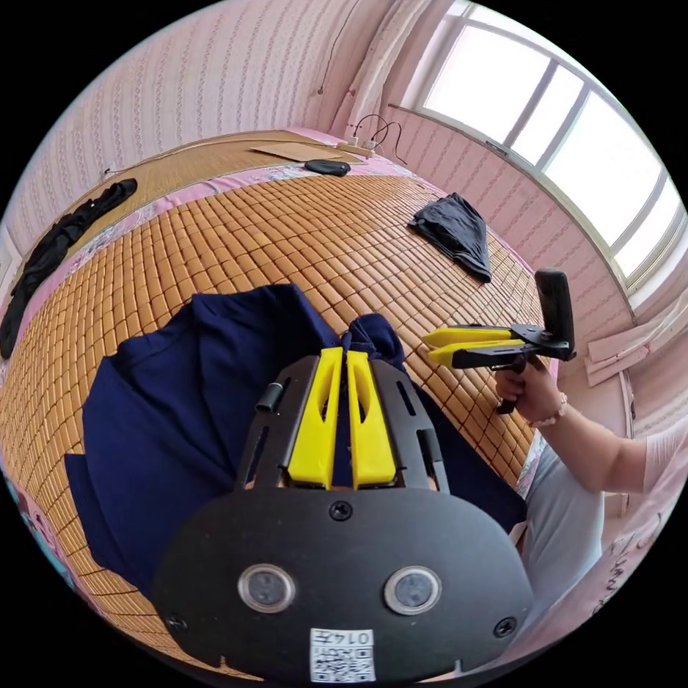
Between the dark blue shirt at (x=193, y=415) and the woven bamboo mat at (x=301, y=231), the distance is 35 centimetres.
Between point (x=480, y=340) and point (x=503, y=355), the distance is 5 centimetres.
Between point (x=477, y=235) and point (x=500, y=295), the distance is 22 centimetres.
